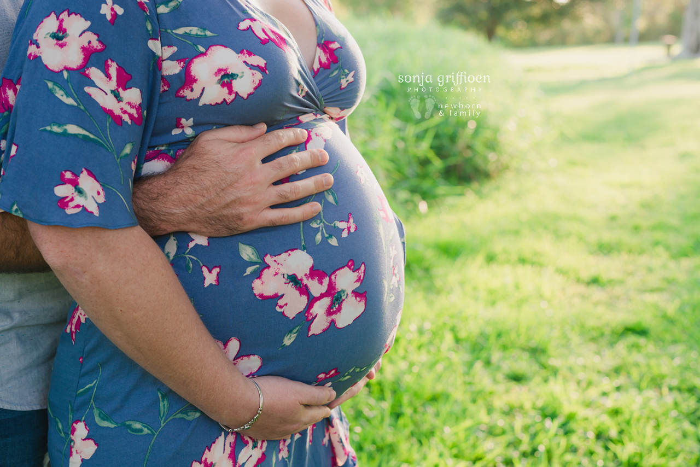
distance from camera to the silver bracelet?
a) 37 cm
b) 73 cm
Answer: b) 73 cm
